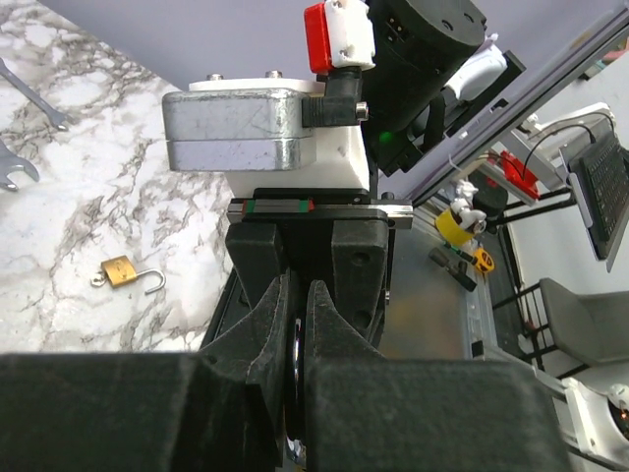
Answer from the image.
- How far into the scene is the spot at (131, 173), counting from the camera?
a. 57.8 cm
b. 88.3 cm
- a
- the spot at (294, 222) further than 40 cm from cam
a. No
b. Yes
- a
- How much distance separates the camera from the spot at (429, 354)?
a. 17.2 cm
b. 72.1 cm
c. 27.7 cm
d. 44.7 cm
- b
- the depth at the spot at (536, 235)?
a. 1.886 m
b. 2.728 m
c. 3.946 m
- b
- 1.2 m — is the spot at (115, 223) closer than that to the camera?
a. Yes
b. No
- a
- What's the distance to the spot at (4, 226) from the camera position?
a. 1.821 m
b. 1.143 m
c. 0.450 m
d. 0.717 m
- c
